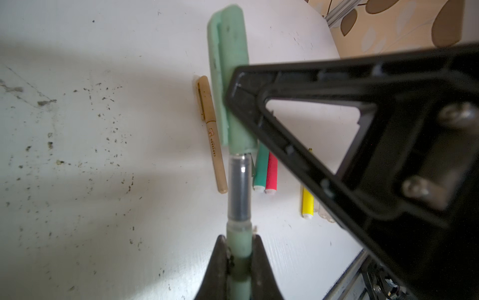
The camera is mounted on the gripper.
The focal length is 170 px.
> How much up or down, in tool terms, separates the jaws' aim from the tan pen at x=208, y=116? In mm, please. Positive means down.
-31
> how far in front of the tool tip is the tan pen at x=208, y=116, along the approach
In mm, please.
131
> How far is the tan pen at x=208, y=116 laterally from where the fingertips are? In mm, please. Count right as positive.
-36
